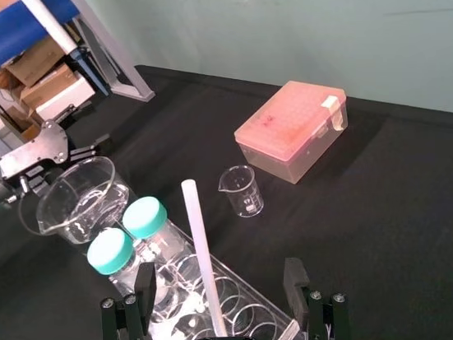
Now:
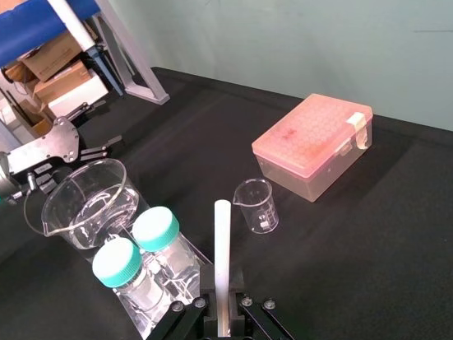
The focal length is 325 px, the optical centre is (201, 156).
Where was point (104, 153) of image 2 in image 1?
[93, 152]
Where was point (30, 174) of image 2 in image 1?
[22, 178]
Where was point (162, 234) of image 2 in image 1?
[150, 221]
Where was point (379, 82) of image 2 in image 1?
[357, 65]
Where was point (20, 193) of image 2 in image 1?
[14, 196]
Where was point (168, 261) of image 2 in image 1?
[159, 247]
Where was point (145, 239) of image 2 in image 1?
[133, 227]
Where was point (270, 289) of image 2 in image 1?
[258, 267]
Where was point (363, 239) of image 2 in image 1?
[342, 214]
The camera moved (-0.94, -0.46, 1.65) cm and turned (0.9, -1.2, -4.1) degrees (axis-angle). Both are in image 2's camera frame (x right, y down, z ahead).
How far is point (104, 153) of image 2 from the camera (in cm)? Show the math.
In image 1: (93, 152)
Lens distortion: small
Without the rotation = (93, 152) rotated by (-0.9, 1.2, 4.1) degrees = (101, 150)
Disparity in x = 101 - 104 = -3 px, too small to triangulate
Depth by eye: about 41.1 cm
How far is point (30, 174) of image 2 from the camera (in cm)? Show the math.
In image 1: (22, 178)
Lens distortion: small
Without the rotation = (22, 178) rotated by (-0.9, 1.2, 4.1) degrees = (29, 170)
Disparity in y = 170 - 174 = -4 px, too small to triangulate
Depth by eye: about 41.6 cm
